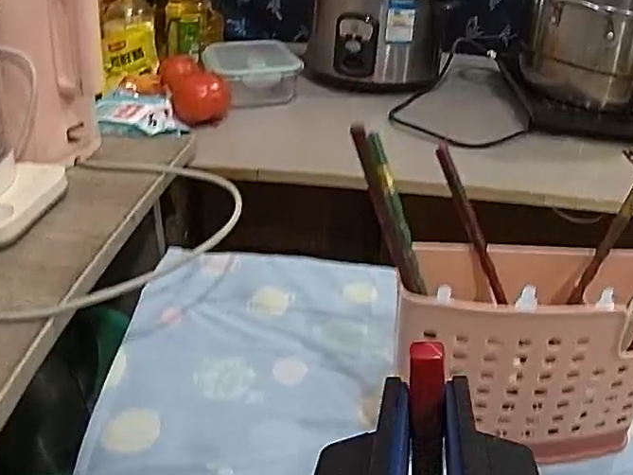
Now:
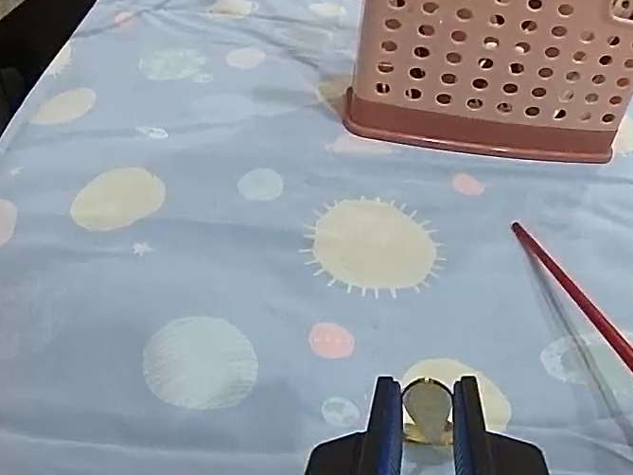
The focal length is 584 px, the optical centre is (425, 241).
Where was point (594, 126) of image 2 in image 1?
[609, 429]
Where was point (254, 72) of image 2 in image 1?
[300, 390]
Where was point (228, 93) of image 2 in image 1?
[280, 419]
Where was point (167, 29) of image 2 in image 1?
[213, 332]
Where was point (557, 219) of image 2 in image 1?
out of view
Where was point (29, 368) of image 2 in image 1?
out of view
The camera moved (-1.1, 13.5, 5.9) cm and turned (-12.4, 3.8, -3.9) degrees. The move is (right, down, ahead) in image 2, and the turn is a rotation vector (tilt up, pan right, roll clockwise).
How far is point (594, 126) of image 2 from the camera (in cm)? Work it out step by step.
Same point in image 1: (609, 429)
Lens distortion: too large to triangulate
Estimated depth: about 37.5 cm
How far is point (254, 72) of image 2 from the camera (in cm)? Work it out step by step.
Same point in image 1: (300, 390)
Lens distortion: too large to triangulate
Estimated depth: about 39.6 cm
